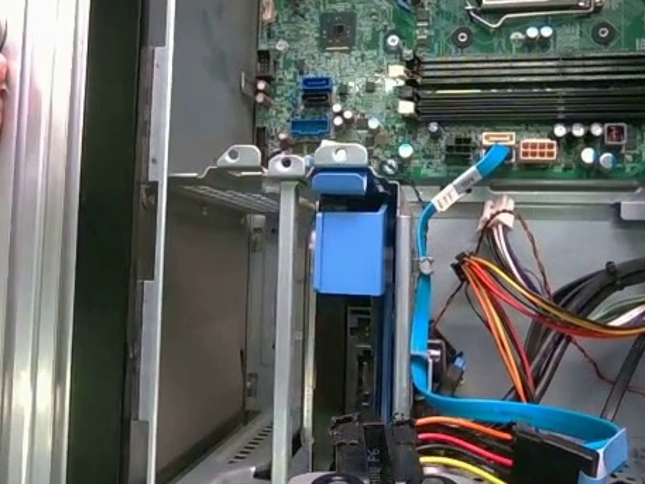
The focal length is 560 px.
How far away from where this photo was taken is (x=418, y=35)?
31.9 cm

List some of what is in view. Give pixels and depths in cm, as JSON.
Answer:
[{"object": "ribbed metal table", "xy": [27, 311], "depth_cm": 38.4}]

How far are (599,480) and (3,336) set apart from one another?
0.39m

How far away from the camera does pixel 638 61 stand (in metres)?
0.29

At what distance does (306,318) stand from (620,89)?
221mm

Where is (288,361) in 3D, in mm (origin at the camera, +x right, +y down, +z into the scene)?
(-11, 39, 185)

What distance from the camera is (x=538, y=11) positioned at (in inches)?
12.04

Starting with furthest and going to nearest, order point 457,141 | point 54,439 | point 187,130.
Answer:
point 54,439 > point 457,141 > point 187,130

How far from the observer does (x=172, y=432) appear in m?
0.22

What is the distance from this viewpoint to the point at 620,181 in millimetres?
300

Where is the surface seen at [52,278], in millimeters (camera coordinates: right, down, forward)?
(-183, 25, 381)

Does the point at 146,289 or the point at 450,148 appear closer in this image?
the point at 146,289

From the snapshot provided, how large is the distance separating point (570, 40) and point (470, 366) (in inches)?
7.49

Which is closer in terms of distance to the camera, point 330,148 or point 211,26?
point 330,148

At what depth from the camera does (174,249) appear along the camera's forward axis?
24.0 cm

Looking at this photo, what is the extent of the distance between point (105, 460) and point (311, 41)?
0.25m

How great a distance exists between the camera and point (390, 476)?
0.13 m

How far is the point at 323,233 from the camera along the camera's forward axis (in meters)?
0.18
